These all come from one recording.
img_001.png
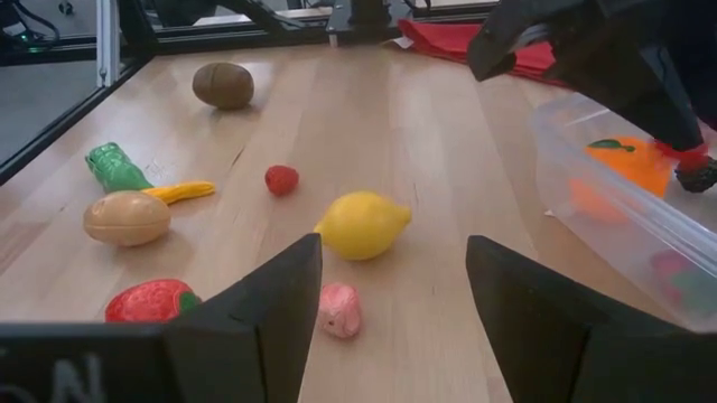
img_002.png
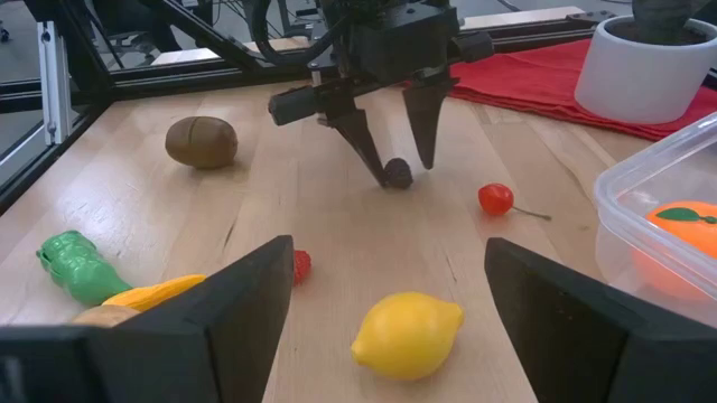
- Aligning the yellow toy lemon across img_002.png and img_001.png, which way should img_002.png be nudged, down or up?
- up
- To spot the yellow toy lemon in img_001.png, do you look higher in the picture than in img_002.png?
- yes
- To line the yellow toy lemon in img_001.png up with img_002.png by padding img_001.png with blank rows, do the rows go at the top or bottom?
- top
